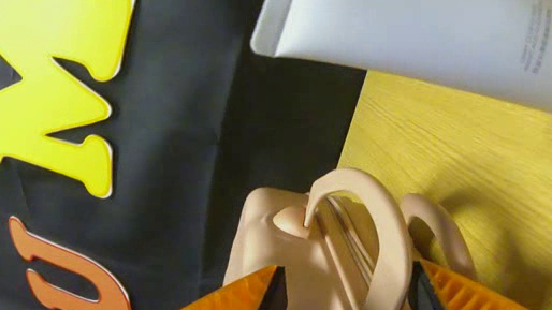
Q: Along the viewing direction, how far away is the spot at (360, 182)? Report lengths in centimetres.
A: 16.1 centimetres, roughly.
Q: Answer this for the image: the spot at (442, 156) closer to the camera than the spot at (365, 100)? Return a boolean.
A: True
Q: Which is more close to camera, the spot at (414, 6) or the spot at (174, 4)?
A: The spot at (414, 6).
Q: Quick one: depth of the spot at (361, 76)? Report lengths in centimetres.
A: The depth is 46.0 centimetres.
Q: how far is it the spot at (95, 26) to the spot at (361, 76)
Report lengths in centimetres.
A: roughly 39.7 centimetres
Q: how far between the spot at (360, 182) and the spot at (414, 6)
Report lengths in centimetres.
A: Estimated: 10.6 centimetres.
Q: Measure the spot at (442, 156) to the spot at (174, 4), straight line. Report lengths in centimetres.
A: Approximately 38.5 centimetres.
